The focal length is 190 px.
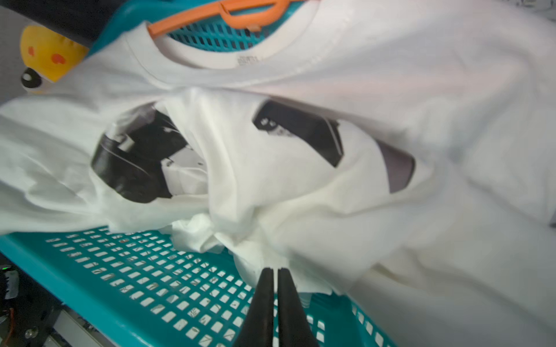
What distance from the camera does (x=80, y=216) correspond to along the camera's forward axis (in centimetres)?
16.2

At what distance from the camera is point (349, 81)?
0.12 metres

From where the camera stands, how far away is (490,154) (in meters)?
0.10

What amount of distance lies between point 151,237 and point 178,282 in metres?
0.07

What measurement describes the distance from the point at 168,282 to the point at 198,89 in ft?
0.46

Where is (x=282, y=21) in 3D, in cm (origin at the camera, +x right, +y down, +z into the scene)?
(0.6, -12.1, 17.0)

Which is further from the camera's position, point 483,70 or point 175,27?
point 175,27

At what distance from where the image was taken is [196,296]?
0.15m

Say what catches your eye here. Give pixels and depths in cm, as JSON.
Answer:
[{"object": "crumpled white t-shirt", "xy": [391, 75], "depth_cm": 11.5}]

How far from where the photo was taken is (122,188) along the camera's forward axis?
0.429 feet

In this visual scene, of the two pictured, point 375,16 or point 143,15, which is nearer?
point 375,16

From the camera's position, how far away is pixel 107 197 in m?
0.13

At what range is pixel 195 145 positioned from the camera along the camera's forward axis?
0.12 metres

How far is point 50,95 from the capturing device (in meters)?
0.17

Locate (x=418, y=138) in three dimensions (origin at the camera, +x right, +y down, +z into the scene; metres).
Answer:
(0.080, -0.016, 0.109)

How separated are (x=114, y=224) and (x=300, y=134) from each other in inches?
5.80

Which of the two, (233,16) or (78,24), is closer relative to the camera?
(233,16)

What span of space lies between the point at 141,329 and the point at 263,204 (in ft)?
0.33
